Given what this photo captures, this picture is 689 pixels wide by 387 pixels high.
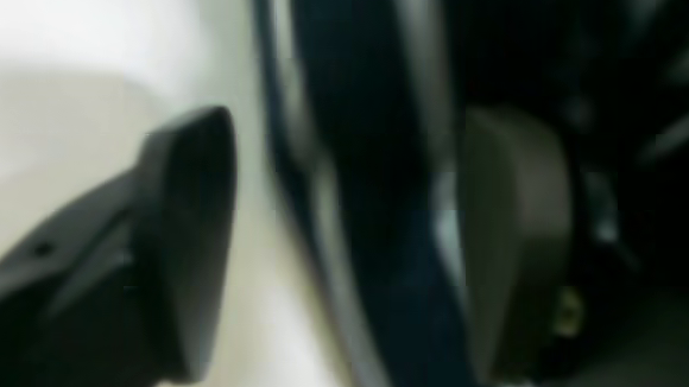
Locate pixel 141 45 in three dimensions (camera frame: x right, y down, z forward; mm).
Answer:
(-41, -30, 134)

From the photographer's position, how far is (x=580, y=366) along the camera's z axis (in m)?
0.089

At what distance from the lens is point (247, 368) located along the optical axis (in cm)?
14.4

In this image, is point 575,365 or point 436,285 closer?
point 575,365

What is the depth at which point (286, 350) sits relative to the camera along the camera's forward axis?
0.471 ft

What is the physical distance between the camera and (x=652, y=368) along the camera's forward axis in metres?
0.075

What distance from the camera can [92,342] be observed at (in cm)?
7.8

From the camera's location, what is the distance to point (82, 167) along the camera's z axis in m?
0.134

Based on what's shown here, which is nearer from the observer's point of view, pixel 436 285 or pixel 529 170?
pixel 529 170

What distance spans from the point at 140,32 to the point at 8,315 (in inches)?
3.16

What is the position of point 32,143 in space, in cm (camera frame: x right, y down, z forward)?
(-6.3, -1.0, 13.2)

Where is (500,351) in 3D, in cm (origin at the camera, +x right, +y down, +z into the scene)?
(2.2, 2.2, 8.9)

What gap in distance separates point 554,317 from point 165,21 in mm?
97

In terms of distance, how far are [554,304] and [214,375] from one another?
0.085 metres

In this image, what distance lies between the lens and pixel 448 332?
0.131 metres

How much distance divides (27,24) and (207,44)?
0.115ft

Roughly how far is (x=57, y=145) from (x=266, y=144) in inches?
1.71

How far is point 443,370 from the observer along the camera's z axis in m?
0.132

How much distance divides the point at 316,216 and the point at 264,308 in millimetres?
27

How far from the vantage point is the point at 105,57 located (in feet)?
0.436

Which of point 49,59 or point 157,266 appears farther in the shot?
point 49,59
